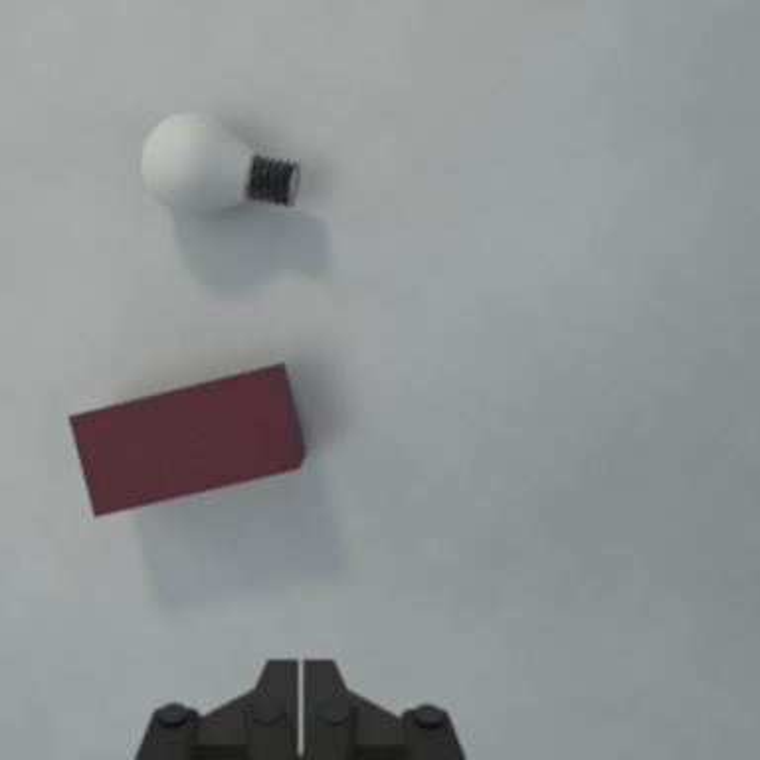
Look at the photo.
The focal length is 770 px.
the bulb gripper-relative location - left by 0.03m / up by 0.09m / forward by 0.10m
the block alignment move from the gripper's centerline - left by 0.03m / up by 0.02m
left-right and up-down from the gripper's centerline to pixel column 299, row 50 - left by 0.00m / up by 0.13m
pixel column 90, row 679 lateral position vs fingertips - left by 0.07m
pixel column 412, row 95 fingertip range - 0.17m
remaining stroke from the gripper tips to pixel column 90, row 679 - 0.10m
